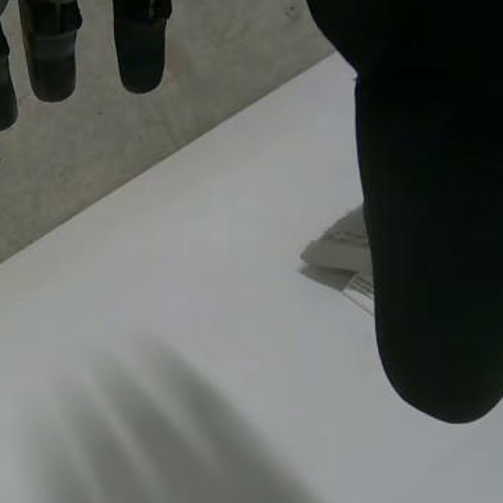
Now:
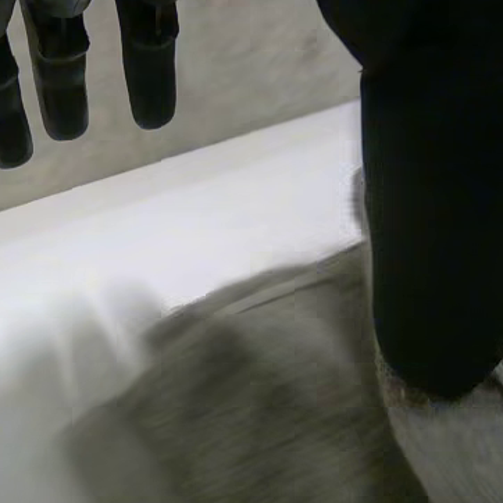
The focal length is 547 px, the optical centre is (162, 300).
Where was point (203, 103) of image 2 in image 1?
[215, 83]
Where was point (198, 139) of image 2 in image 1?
[216, 115]
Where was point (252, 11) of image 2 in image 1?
out of view
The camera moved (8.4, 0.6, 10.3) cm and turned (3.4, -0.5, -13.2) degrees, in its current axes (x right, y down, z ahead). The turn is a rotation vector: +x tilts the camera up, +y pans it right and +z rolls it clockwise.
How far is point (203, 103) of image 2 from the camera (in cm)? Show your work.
Match in image 1: (215, 83)
Lens distortion: small
With the camera's turn undone = (215, 83) rotated by (-3.4, 0.5, 13.2) degrees = (262, 137)
Shift in x = 262 − 203 = 59 px
Pixels from centre = 262 − 162 = 100 px
Depth = (focal length × move right − pixels from centre × move ahead) / shift = (547 × 8.4 − 100 × 10.3) / 59 = (4594.8 − 1030) / 59 = 3564.8 / 59 = 60.4 cm
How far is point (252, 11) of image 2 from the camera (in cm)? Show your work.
Match in image 1: out of view, so can't triangulate
Depth ≈ 58.3 cm
